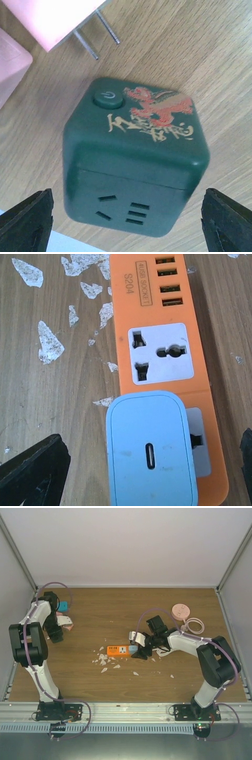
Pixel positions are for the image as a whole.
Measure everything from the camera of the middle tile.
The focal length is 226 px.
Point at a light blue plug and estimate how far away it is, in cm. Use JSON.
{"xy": [150, 451], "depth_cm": 7.4}
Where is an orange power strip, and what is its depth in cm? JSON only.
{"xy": [158, 339], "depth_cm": 12.9}
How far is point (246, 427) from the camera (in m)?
0.146
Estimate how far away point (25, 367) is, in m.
0.156
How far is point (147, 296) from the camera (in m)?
0.137
